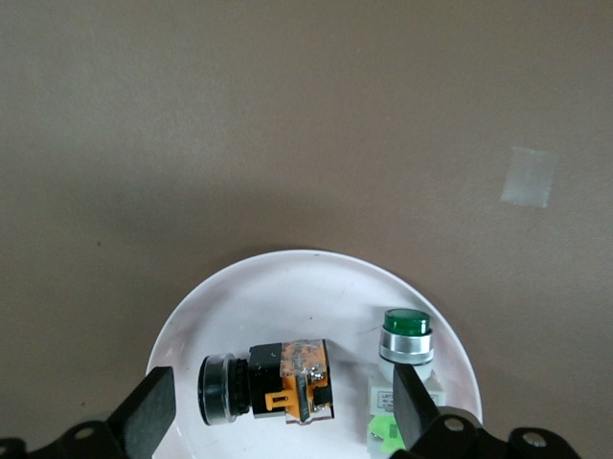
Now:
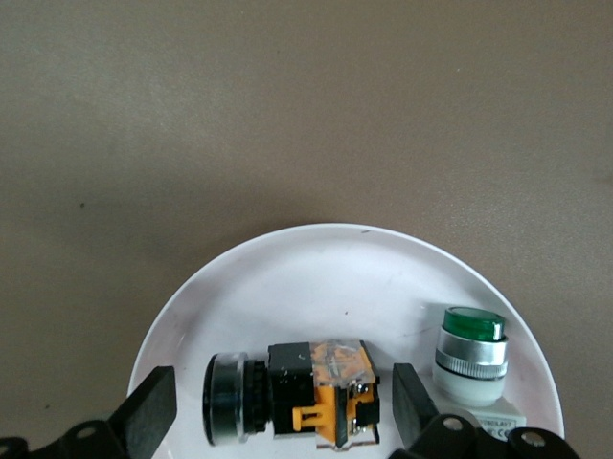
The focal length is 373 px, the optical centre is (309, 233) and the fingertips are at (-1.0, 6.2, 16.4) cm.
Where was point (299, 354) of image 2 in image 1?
[272, 352]
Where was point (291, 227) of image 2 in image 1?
[261, 254]
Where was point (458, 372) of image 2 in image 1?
[395, 361]
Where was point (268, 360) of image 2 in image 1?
[249, 359]
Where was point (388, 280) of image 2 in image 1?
[342, 290]
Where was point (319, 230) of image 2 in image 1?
[283, 256]
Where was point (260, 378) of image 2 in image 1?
[240, 372]
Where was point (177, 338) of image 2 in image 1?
[179, 344]
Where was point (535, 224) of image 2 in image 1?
[456, 238]
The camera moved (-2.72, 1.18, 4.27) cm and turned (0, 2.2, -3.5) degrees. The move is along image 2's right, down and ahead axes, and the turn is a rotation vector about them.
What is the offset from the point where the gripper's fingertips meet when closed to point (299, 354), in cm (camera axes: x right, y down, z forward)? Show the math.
In image 1: (272, 352)
Lens distortion: small
Without the rotation = (272, 352) rotated by (0, -2.2, 3.5) degrees = (250, 350)
Shift in x = 250 − 299 = -49 px
Pixels from centre = 250 − 309 = -59 px
Depth = (focal length × move right − pixels from centre × move ahead) ÷ shift = (373 × (-2.72) − (-59) × 4.27) ÷ (-49) = (-1014.56 − (-251.93)) ÷ (-49) = -762.63 ÷ (-49) = 15.6 cm
Right of the camera = (x − centre x) × depth ÷ focal length = (299 − 309) × 15.6 ÷ 373 = -0.4 cm
Down from the camera = (y − centre y) × depth ÷ focal length = (354 − 233) × 15.6 ÷ 373 = 5.1 cm
From the fingertips = (right, down, depth) − fingertips = (-0.4, 5.1, 15.6) − (-1.0, 6.2, 16.4) = (0.6, -1.1, -0.8) cm
If I closed now, would that point be between the fingertips? maybe
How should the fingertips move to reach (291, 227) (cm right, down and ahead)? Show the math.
In image 1: (261, 254)
Lens distortion: small
Without the rotation = (261, 254) rotated by (0, -2.2, 3.5) degrees = (245, 251)
Shift in x = 245 − 291 = -46 px
Pixels from centre = 245 − 309 = -64 px
Depth = (focal length × move right − pixels from centre × move ahead) ÷ shift = (373 × (-2.72) − (-64) × 4.27) ÷ (-46) = (-1014.56 − (-273.28)) ÷ (-46) = -741.28 ÷ (-46) = 16.1 cm
Right of the camera = (x − centre x) × depth ÷ focal length = (291 − 309) × 16.1 ÷ 373 = -0.8 cm
Down from the camera = (y − centre y) × depth ÷ focal length = (227 − 233) × 16.1 ÷ 373 = -0.3 cm
From the fingertips = (right, down, depth) − fingertips = (-0.8, -0.3, 16.1) − (-1.0, 6.2, 16.4) = (0.2, -6.5, -0.3) cm
If I closed now, would that point be between the fingertips? no
